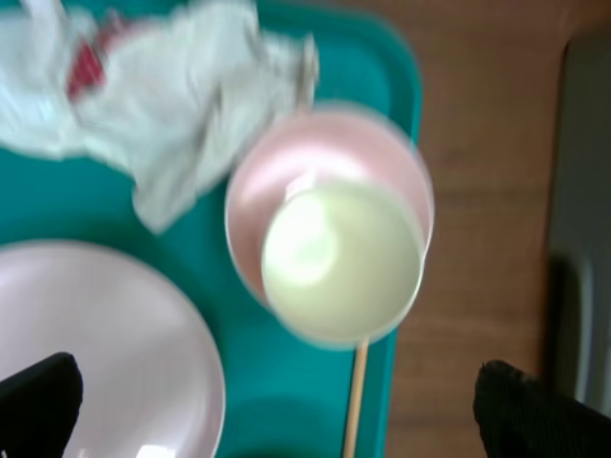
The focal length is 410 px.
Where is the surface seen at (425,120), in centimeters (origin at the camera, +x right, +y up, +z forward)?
(8.3, 7.5, 29.2)

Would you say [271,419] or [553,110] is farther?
[553,110]

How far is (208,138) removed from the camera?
0.697 ft

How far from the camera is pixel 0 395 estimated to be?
2.65 inches

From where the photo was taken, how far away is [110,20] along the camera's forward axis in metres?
0.224

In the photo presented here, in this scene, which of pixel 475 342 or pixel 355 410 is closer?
pixel 355 410

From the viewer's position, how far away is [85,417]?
0.242 meters

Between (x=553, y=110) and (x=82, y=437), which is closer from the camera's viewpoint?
(x=82, y=437)

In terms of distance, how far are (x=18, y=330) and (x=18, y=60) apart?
0.492ft

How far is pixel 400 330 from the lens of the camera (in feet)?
0.968

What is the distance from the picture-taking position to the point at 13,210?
22.6 cm

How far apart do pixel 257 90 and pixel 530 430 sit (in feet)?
0.614

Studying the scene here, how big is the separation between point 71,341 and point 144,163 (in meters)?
0.115

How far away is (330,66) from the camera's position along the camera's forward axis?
10.56 inches

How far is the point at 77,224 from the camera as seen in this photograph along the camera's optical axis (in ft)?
0.771

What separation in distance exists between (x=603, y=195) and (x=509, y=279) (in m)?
0.082

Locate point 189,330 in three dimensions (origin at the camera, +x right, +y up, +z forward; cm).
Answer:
(-7.3, -6.3, 25.2)

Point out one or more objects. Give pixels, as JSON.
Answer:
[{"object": "cup", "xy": [343, 260]}]
